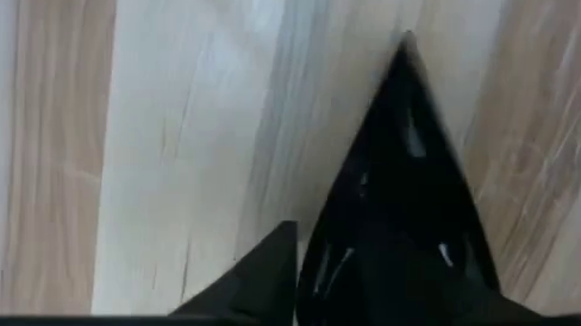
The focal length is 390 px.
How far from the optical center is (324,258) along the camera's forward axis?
4.05 inches

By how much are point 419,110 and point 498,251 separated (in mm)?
50

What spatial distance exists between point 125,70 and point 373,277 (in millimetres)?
86

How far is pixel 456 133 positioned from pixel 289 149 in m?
0.045

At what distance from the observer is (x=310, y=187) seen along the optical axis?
0.109 metres

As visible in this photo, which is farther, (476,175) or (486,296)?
(476,175)

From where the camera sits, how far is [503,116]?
101 millimetres

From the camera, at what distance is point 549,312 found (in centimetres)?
11.3

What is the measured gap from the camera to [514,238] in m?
0.108

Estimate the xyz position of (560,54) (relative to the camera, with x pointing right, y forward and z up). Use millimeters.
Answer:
(67, 95, 27)

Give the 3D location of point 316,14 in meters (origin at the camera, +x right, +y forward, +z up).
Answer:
(0.007, 0.100, 0.038)

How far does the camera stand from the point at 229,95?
10.7cm

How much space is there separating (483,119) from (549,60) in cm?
2.1

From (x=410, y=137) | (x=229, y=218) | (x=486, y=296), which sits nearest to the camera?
(x=486, y=296)

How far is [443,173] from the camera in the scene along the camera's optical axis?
9.7cm

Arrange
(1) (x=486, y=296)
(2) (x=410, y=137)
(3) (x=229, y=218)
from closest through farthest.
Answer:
(1) (x=486, y=296), (2) (x=410, y=137), (3) (x=229, y=218)

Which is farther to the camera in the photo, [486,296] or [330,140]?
[330,140]

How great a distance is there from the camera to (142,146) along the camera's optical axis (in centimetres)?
11.4

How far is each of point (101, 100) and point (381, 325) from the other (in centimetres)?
9.6

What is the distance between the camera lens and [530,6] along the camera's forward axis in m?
0.094

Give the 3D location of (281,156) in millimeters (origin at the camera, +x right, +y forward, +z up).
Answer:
(-2, 109, 2)

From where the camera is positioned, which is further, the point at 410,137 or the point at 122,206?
the point at 122,206
